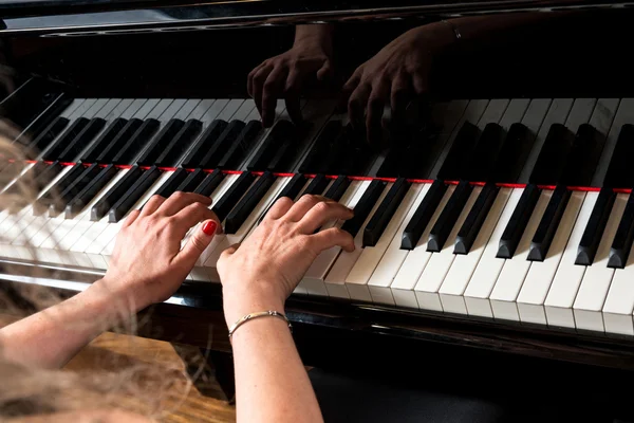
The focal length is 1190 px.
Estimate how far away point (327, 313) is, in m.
1.116
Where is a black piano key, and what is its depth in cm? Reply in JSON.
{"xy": [595, 227], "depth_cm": 102.8}
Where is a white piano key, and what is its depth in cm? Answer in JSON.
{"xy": [598, 275], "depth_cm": 100.0}
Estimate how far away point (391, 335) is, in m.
1.089
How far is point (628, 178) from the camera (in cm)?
105.8
